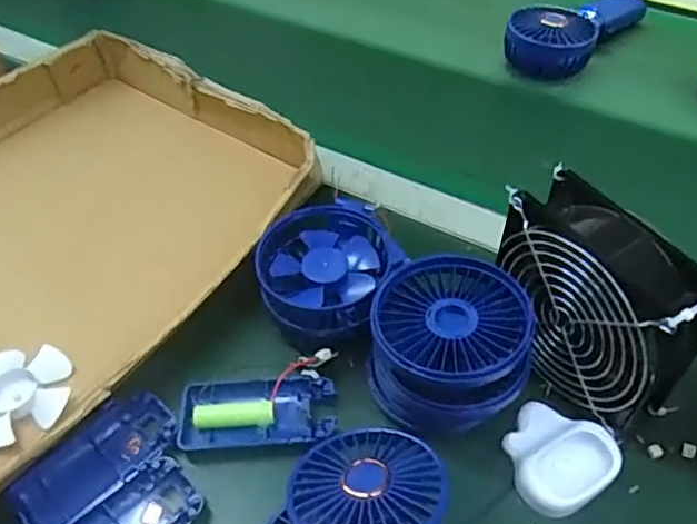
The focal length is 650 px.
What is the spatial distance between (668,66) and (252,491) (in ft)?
1.892

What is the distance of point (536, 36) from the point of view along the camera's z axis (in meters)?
0.631

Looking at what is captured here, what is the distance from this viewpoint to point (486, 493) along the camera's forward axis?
37.5cm

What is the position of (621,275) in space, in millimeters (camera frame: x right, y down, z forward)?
(141, 7, 335)

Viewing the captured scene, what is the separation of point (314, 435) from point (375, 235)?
0.143 metres

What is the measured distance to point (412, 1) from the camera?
0.758 metres

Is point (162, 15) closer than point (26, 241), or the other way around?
point (26, 241)

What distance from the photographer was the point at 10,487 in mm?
375

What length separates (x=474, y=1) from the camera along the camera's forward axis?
74.8 cm

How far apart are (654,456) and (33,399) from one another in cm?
38.0

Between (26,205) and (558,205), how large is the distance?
52.2 centimetres

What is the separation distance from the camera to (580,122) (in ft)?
2.024

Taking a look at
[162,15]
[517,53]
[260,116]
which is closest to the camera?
[260,116]

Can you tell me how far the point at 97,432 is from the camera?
1.310ft

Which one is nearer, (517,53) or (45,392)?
(45,392)

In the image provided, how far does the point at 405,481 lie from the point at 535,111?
1.394 feet

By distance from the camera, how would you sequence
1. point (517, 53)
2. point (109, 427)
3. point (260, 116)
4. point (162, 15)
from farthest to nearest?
point (162, 15)
point (517, 53)
point (260, 116)
point (109, 427)

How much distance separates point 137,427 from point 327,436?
0.400 ft

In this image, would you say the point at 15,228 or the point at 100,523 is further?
the point at 15,228

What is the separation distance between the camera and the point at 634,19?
27.21 inches

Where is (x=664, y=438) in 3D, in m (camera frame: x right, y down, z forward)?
(0.190, 0.106, 0.391)

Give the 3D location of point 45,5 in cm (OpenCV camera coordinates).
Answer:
(-39.3, -33.3, 84.8)

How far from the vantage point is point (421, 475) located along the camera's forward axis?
14.03 inches
